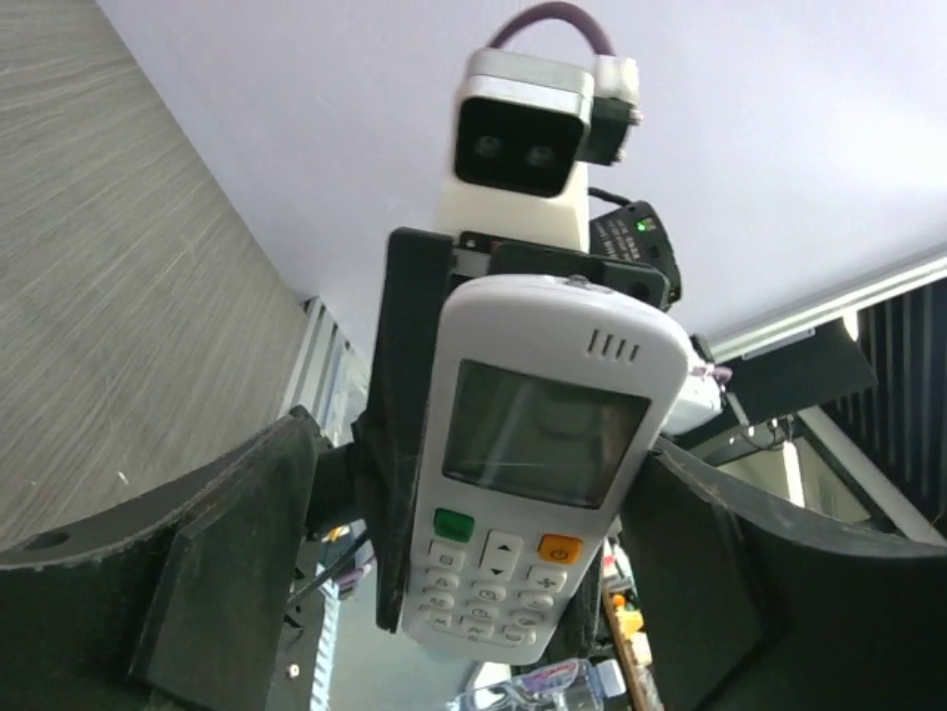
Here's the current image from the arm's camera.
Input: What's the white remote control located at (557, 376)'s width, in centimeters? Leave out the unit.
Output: 4.4
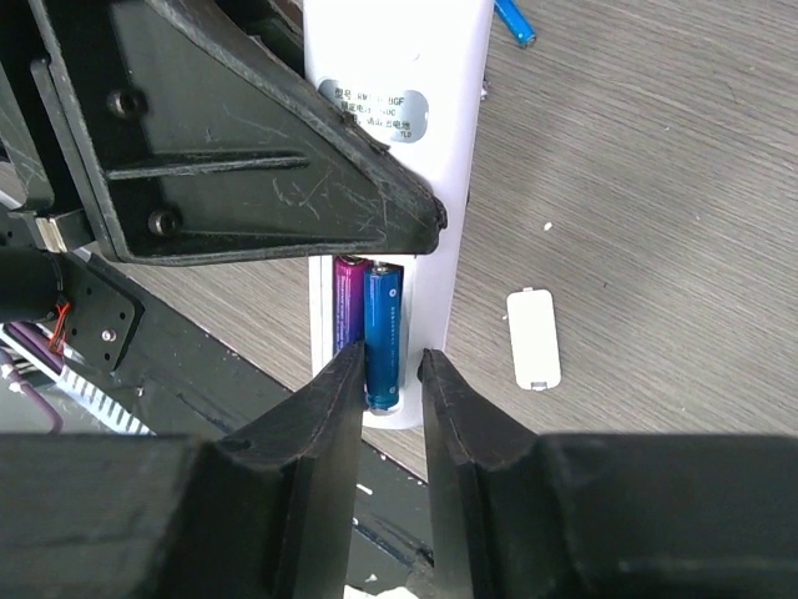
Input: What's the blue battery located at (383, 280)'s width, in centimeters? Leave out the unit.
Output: 1.0
